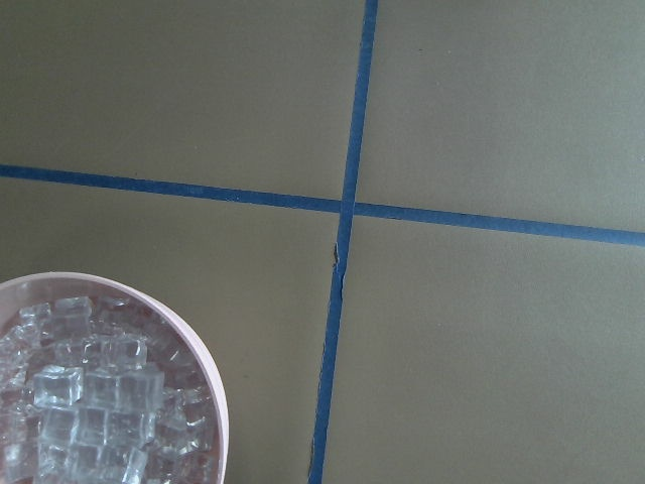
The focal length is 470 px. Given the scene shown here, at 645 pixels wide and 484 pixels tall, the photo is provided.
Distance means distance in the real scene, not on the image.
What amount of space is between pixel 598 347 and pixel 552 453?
0.09 meters

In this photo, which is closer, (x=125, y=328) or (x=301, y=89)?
(x=125, y=328)

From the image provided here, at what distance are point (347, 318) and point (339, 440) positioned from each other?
0.305 feet

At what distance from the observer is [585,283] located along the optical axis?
0.36 m

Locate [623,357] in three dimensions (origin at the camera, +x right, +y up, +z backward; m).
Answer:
(0.227, -0.088, -0.351)

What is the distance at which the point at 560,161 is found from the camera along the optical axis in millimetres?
363

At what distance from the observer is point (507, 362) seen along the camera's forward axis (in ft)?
1.17

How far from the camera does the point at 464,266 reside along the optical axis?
0.36 m

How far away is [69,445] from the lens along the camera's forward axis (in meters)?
0.31

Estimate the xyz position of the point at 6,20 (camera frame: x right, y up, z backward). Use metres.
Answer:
(-0.271, 0.188, -0.395)

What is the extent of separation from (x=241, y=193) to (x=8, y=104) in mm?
214

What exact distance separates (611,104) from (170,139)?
35.1 cm

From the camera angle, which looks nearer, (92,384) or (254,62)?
(92,384)

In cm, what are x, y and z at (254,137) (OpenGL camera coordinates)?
(-5.6, 8.3, -37.7)

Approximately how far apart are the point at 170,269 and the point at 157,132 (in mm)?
113

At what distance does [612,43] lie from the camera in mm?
366

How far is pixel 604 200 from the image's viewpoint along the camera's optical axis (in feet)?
1.18

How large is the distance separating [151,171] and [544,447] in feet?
1.23

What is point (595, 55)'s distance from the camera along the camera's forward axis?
1.202ft

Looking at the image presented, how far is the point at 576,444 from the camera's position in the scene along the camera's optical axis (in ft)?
1.15
